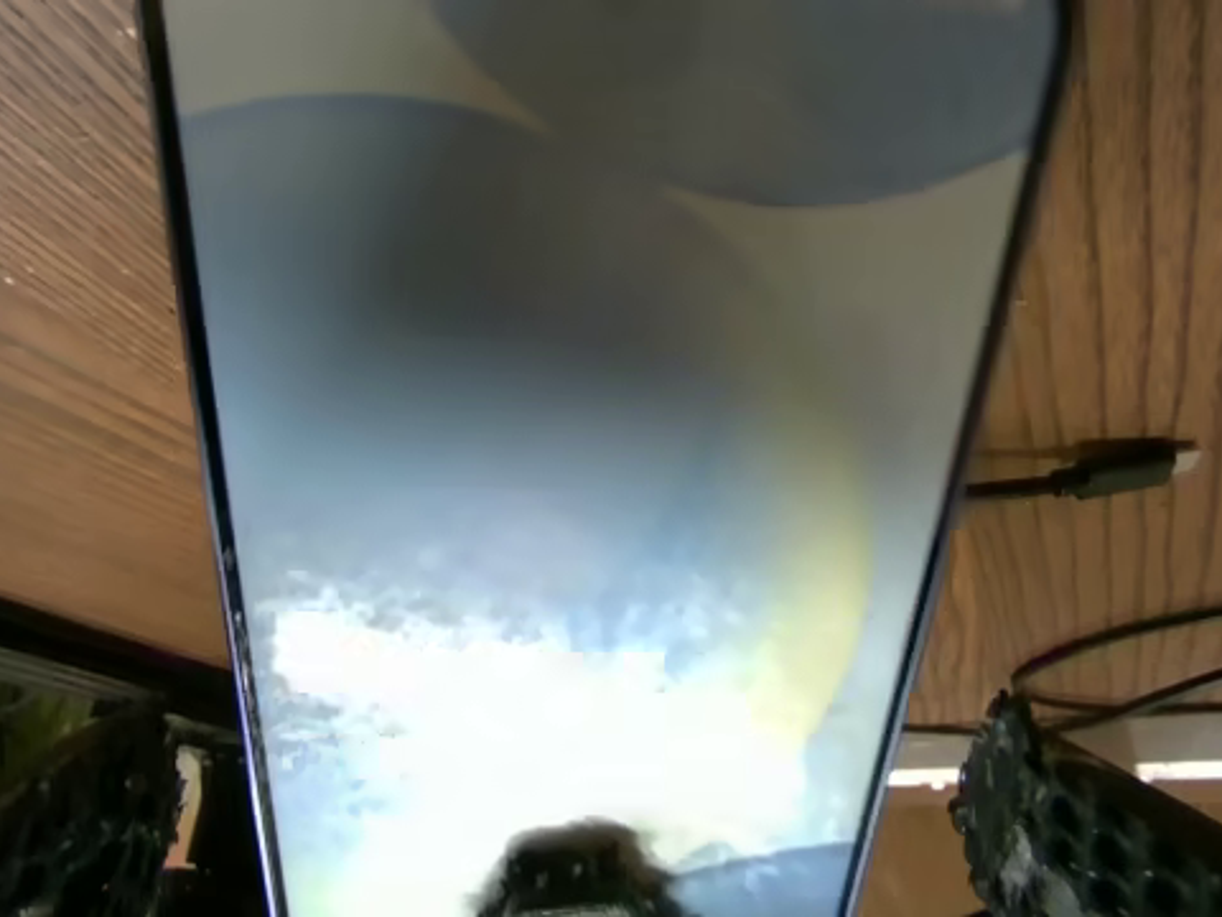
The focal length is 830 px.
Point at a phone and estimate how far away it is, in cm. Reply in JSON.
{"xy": [591, 238], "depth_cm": 6.6}
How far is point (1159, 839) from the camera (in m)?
0.067
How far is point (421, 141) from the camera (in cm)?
6.2
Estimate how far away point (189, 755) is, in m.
0.452
